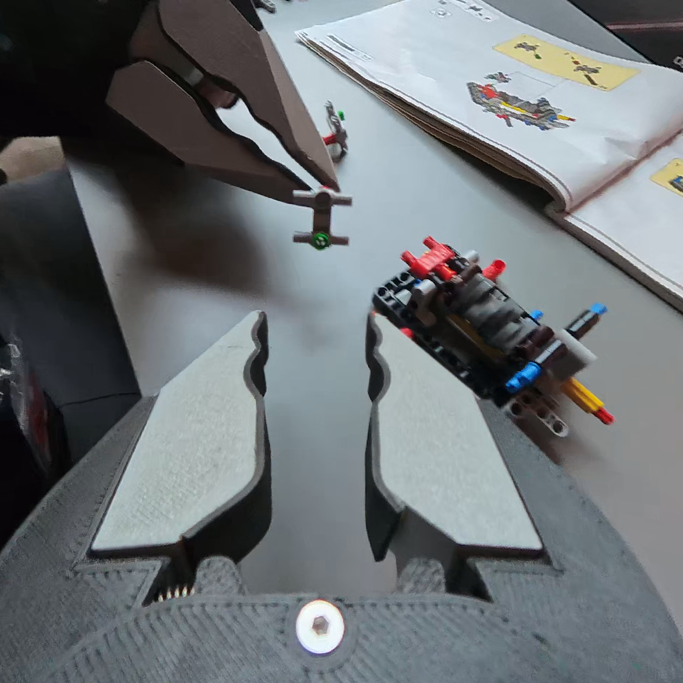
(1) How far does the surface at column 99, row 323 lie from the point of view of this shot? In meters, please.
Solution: 0.301 m
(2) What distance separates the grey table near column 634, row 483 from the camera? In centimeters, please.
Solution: 17.6 cm
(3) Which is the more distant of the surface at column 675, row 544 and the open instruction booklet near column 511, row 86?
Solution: the open instruction booklet near column 511, row 86
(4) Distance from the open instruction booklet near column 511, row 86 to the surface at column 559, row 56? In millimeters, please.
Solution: 76 mm
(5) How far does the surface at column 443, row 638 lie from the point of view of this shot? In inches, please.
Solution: 1.9 in
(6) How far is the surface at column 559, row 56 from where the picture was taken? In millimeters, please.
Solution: 353 mm
